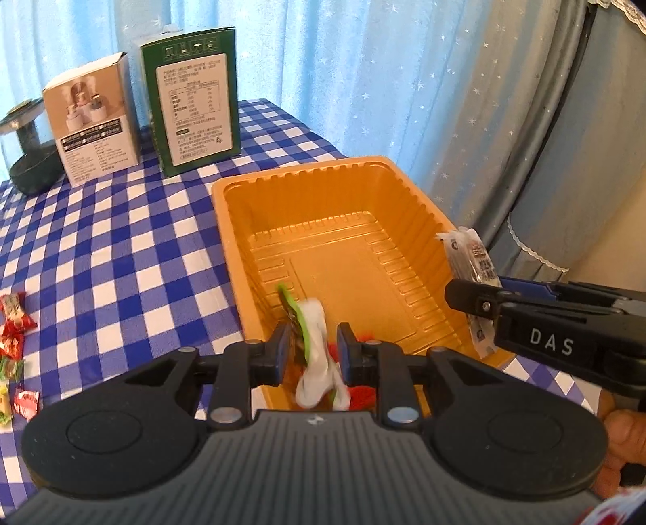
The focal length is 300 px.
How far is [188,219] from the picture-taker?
0.342 m

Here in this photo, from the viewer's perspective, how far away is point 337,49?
24.49 inches

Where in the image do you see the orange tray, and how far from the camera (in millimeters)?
[226,210], 267 millimeters

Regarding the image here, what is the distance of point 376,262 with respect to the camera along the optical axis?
0.327m

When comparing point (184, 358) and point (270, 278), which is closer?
point (184, 358)

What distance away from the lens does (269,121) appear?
1.777 feet

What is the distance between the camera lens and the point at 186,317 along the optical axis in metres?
0.261

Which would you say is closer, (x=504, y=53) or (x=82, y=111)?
(x=82, y=111)

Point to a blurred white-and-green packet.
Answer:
(316, 355)

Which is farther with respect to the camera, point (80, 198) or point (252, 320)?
point (80, 198)

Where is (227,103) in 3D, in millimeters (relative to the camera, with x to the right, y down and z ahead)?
(-123, -213, 374)

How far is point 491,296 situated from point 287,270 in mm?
207

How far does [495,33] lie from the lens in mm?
639

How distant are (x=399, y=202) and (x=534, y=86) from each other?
89.1 cm

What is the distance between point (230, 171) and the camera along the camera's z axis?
0.414m

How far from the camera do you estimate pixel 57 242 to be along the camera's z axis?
29.8cm

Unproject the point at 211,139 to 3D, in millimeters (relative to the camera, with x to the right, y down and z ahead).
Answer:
(-150, -168, 399)

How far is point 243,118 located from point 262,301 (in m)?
0.450

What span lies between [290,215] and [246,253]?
0.086 meters
